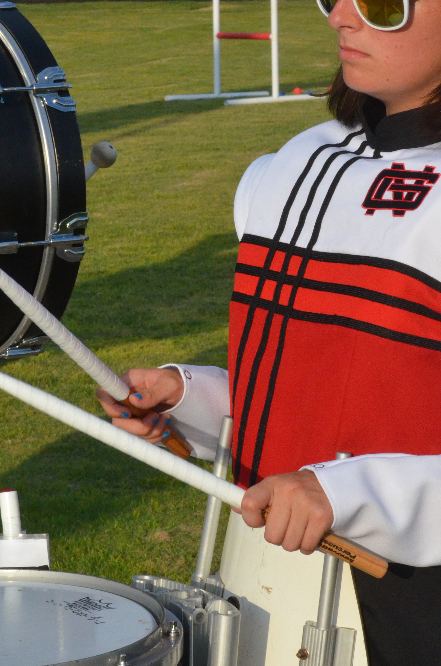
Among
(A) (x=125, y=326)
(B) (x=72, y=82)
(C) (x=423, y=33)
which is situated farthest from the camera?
(B) (x=72, y=82)

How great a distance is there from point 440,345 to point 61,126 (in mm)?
1997

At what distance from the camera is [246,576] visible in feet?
5.96

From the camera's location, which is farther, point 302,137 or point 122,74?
point 122,74

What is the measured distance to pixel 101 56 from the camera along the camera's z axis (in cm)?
1581

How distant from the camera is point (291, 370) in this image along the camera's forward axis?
1.79 m

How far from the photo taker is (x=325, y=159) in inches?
74.0

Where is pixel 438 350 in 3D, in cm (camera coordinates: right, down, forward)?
(27, 2, 168)

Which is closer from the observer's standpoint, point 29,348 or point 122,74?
point 29,348

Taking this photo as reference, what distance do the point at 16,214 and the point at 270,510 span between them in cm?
204

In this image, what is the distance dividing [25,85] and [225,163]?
689cm

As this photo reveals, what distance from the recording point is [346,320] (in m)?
1.73

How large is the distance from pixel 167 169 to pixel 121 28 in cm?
850

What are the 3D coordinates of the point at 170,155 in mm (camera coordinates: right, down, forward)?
(-398, -1399, 10616)

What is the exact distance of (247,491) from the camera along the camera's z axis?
5.04 ft

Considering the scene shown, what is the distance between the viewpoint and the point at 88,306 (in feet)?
22.5

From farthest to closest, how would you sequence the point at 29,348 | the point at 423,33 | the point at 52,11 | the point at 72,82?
the point at 52,11, the point at 72,82, the point at 29,348, the point at 423,33

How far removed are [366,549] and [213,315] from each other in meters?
5.14

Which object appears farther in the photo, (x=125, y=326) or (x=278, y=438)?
(x=125, y=326)

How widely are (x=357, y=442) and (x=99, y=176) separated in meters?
8.50

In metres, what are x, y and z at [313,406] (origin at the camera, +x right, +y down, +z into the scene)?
(0.12, 0.10, 1.76)

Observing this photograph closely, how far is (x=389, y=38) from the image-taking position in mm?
1775

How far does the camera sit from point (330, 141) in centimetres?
195
